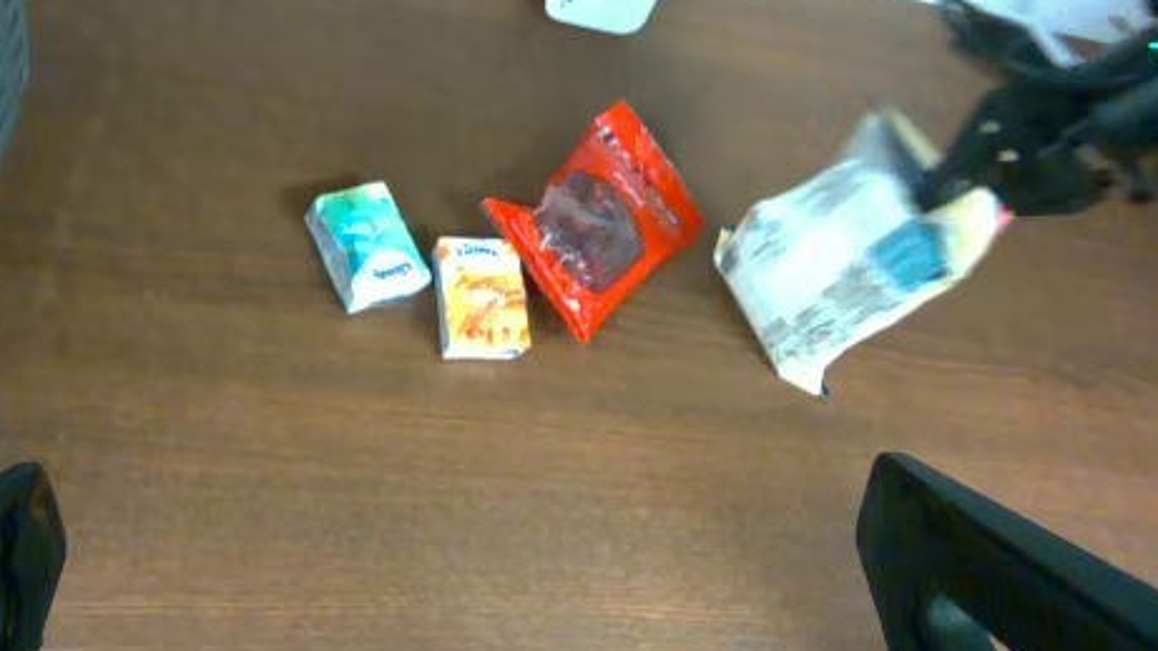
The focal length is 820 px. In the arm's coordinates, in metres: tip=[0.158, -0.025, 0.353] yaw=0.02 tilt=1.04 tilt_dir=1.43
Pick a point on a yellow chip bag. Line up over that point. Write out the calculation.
Yellow chip bag: at (478, 262)
Spot straight below the gripper: below the image
Offset right in the image ≈ 0.099 m
Offset up in the image ≈ 0.224 m
Image right, in the arm's axes = (cos(yaw), sin(yaw)) = (cos(0.02), sin(0.02)) = (1.000, 0.020)
Image up, in the arm's axes = (-sin(yaw), cos(yaw)) = (-0.020, 1.000)
Move = offset right × image right + offset up × image up = 0.099 × (1.000, 0.020) + 0.224 × (-0.020, 1.000) = (0.095, 0.226) m
Target = tip + move = (0.158, -0.025) + (0.095, 0.226) = (0.253, 0.201) m
Distance to move = √(0.095² + 0.226²) = 0.245 m
Lined up to begin with (within 0.02 m)? 0.245 ≥ 0.02, so no
